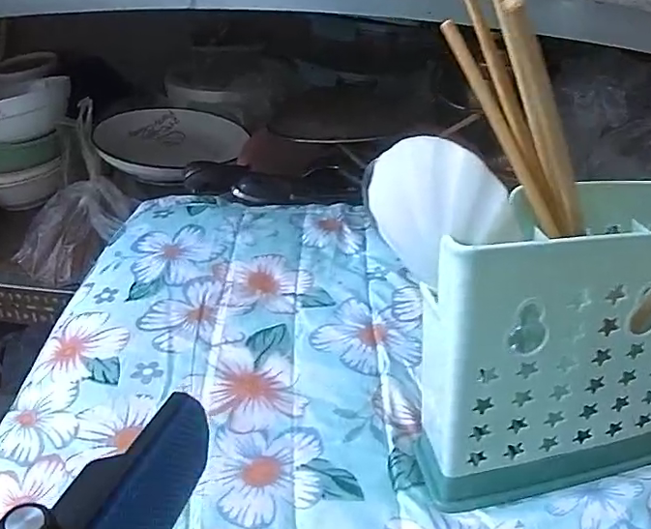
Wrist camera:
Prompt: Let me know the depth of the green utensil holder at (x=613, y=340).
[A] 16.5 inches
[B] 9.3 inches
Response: [B]

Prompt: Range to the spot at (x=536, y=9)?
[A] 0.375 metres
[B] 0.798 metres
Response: [A]

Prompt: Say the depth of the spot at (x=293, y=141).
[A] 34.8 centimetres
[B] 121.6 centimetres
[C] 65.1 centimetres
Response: [C]

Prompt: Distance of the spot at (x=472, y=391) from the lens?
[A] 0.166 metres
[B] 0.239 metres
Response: [B]

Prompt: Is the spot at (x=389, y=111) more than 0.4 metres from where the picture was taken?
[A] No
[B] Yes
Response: [B]

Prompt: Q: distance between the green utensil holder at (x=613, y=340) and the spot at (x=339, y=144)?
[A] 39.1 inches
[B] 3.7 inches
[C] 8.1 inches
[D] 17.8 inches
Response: [D]

